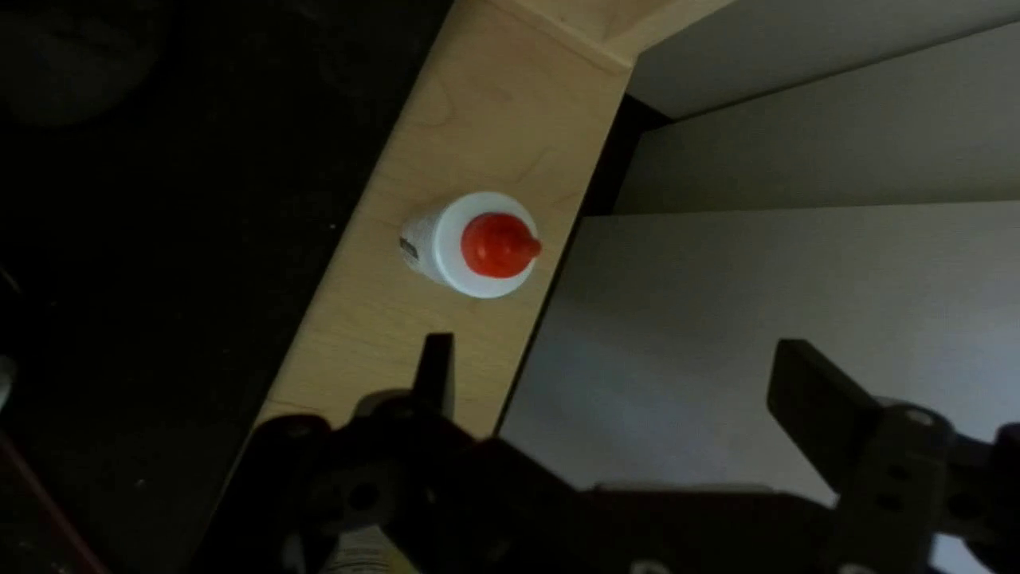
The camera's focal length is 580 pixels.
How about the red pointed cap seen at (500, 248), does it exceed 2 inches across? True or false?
False.
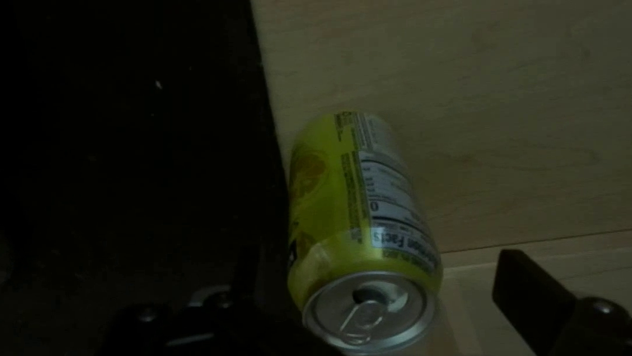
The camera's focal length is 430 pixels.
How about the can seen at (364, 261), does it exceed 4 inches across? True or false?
False.
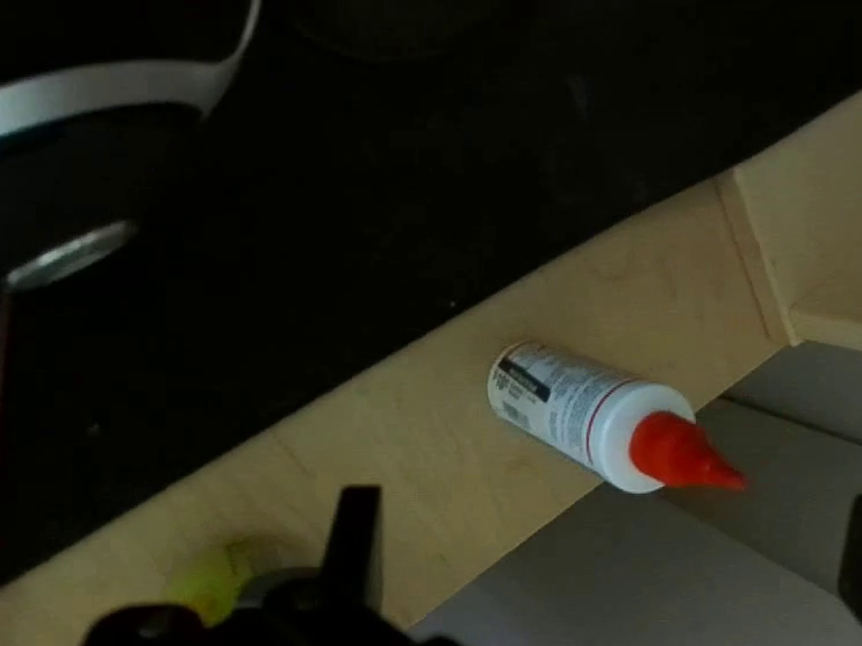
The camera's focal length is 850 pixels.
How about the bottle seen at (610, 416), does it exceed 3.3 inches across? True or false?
False.
